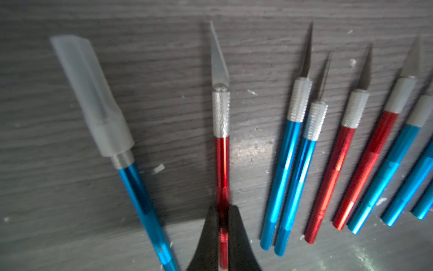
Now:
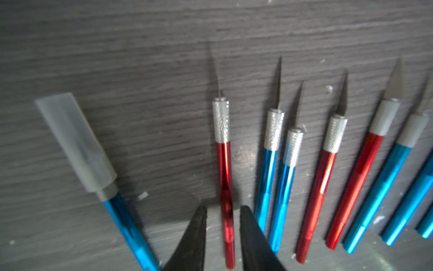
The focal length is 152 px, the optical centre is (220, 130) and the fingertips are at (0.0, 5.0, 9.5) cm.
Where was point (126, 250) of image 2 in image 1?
[137, 229]
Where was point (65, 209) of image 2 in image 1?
[72, 182]
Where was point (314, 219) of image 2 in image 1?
[327, 198]
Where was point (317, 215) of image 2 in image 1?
[330, 194]
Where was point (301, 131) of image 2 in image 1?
[326, 103]
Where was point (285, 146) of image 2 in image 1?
[306, 121]
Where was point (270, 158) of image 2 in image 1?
[293, 131]
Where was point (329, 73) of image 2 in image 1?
[354, 46]
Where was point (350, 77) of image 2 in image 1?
[373, 51]
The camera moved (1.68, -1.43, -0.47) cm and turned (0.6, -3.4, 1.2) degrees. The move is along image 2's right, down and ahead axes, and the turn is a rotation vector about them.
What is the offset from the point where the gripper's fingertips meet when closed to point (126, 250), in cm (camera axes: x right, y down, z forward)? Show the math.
Match in image 1: (137, 229)
Lens distortion: small
With the camera's turn undone = (137, 229) rotated by (-0.6, 3.4, -1.2) degrees = (150, 230)
Shift in x = 150 - 126 = 24 px
Pixels from centre = 150 - 220 = -70 px
Depth = (focal length * move right - pixels from centre * move ahead) / shift = (152 * 1.68 - (-70) * (-0.47)) / 24 = (255.36 - 32.9) / 24 = 222.46 / 24 = 9.3 cm
Right of the camera ≈ -5.8 cm
Down from the camera ≈ 6.9 cm
Offset = (right, down, depth) - fingertips = (-5.8, 6.9, 9.3) - (0.0, 5.0, 9.5) = (-5.8, 1.9, -0.2) cm
Is that point where the fingertips would close? no
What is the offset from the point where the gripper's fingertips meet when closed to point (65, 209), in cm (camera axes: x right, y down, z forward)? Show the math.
Match in image 1: (72, 182)
Lens distortion: small
With the camera's turn undone = (72, 182) rotated by (-0.6, 3.4, -1.2) degrees = (89, 184)
Shift in y = 184 - 209 = -25 px
Pixels from centre = 184 - 130 = 54 px
Depth = (focal length * move down - pixels from centre * move ahead) / shift = (152 * (-1.43) - 54 * (-0.47)) / (-25) = (-217.36 - (-25.38)) / (-25) = -191.98 / (-25) = 7.7 cm
Right of the camera ≈ -7.9 cm
Down from the camera ≈ 3.8 cm
Offset = (right, down, depth) - fingertips = (-7.9, 3.8, 7.7) - (0.0, 5.0, 9.5) = (-7.9, -1.2, -1.8) cm
Is that point where the fingertips would close? no
